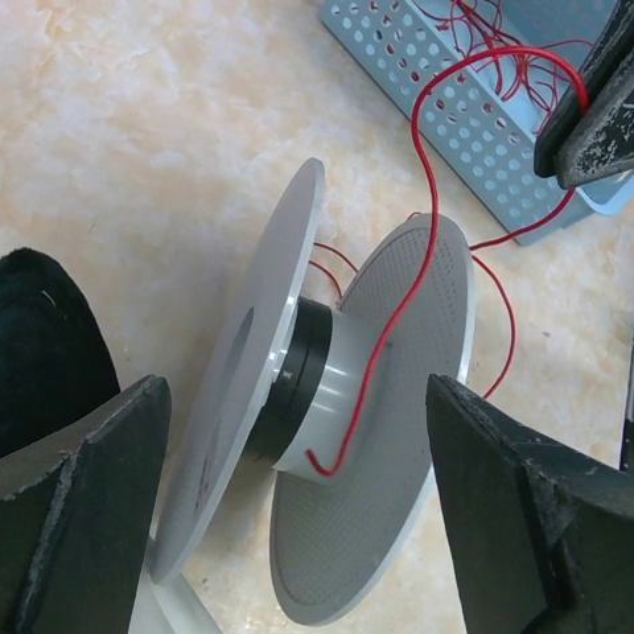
Operator: What is the depth of the spool at (355, 522) relative to the blue basket at (476, 126), as seen from the camera: closer or farther? Return JSON.
Robot: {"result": "closer"}
Operator: In image coordinates, must the blue basket at (476, 126) move up or down to reach the spool at (355, 522)? Return JSON.
Robot: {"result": "down"}
Operator: Keeping the blue basket at (476, 126) where it is, which way must the spool at (355, 522) be moved to reach it, right or left? Return JSON.
Robot: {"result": "right"}
